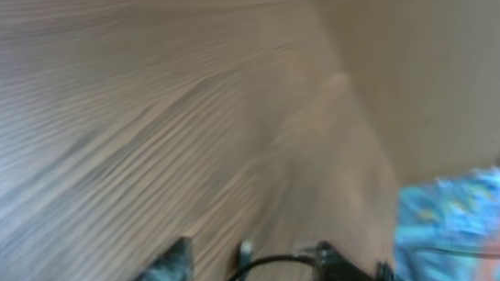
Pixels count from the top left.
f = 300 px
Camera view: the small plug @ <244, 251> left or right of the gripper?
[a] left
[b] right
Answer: [a] left
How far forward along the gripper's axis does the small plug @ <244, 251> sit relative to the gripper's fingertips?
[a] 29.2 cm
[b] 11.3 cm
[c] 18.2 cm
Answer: [c] 18.2 cm
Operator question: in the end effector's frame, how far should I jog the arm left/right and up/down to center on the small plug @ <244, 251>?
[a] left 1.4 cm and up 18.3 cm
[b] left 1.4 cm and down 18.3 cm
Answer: [b] left 1.4 cm and down 18.3 cm
